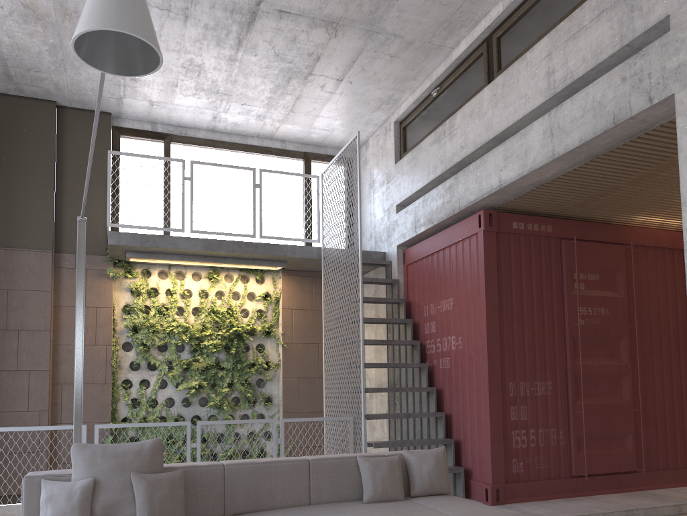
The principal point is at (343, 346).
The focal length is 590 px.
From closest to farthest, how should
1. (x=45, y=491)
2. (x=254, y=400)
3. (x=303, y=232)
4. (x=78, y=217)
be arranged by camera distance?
(x=45, y=491) → (x=78, y=217) → (x=254, y=400) → (x=303, y=232)

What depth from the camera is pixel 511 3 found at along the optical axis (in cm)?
569

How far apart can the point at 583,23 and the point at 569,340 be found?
3137 mm

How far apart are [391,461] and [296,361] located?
4335 mm

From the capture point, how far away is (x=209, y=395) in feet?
27.2

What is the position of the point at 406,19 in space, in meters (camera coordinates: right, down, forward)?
(0.66, -3.39, 6.10)

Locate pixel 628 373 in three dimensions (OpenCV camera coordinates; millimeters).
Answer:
(3292, 312, 6784)

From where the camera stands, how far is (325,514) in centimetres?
394

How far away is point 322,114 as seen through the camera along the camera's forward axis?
816 centimetres

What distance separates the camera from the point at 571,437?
6456 mm

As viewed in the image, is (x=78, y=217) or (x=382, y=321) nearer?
(x=78, y=217)

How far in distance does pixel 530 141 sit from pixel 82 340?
4.26m

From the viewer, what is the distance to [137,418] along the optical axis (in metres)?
7.92

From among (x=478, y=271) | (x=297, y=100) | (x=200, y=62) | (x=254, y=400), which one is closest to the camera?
(x=478, y=271)

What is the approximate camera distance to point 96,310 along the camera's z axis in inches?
305

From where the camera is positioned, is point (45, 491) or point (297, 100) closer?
point (45, 491)

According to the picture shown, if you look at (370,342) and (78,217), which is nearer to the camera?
(78,217)

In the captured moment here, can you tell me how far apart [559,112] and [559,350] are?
8.48 ft

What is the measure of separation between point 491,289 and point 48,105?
611cm

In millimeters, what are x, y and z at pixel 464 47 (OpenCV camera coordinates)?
(1328, -3279, 6453)

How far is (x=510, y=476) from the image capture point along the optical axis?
20.2 ft

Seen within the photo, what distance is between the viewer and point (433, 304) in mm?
7275

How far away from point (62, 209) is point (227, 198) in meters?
2.22
